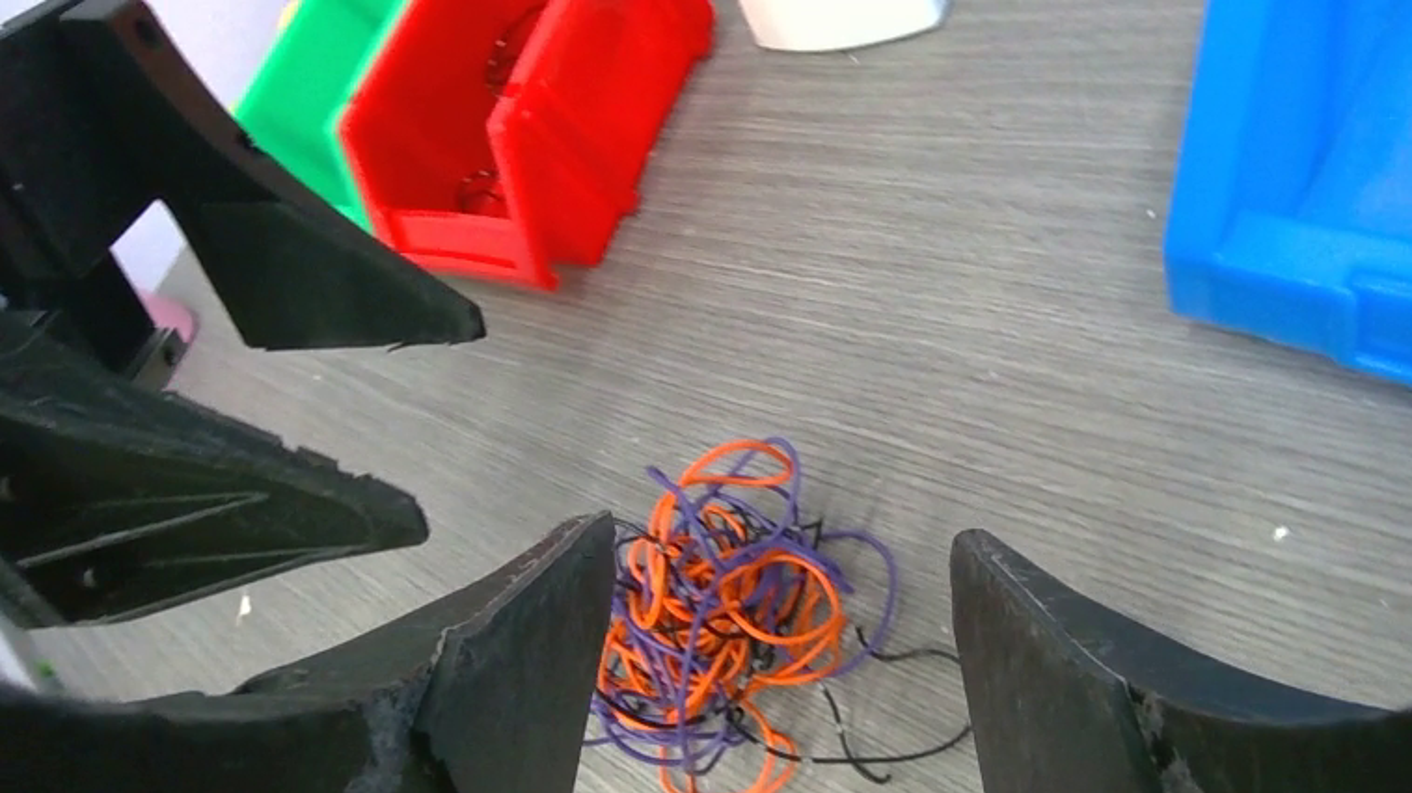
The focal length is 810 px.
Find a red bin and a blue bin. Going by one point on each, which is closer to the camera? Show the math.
Red bin: pixel (507, 110), depth ≈ 30.0 cm
Blue bin: pixel (1330, 162), depth ≈ 22.9 cm
Compare the depths: 22.9 < 30.0
Closer: blue bin
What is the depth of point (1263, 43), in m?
0.154
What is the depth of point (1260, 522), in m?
0.208
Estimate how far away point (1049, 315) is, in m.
0.256
